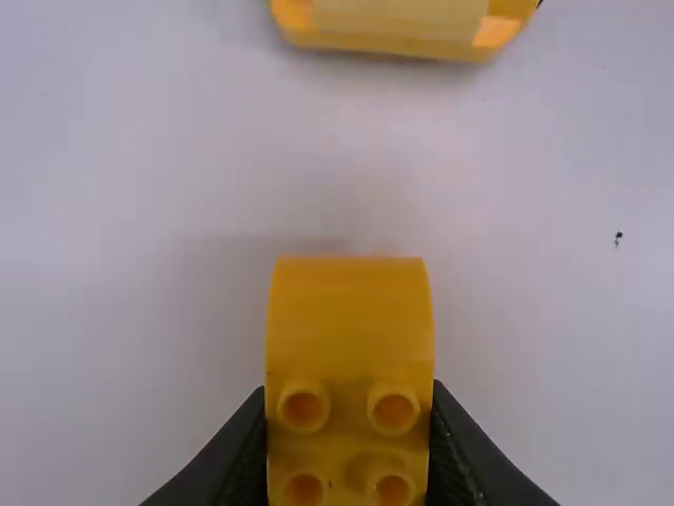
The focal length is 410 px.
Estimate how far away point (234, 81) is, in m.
0.10
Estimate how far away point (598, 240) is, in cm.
10.6
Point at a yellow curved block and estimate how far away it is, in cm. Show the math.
Position in the image: (352, 334)
Opposite edges: (265, 381), (432, 381)
Size in the image = 432 - 265 = 167 px
True size ≈ 3.1 cm
Distance from the camera = focal length · true size / size in the image = 410 · 3.1 / 167 = 7.6 cm
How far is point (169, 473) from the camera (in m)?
0.12
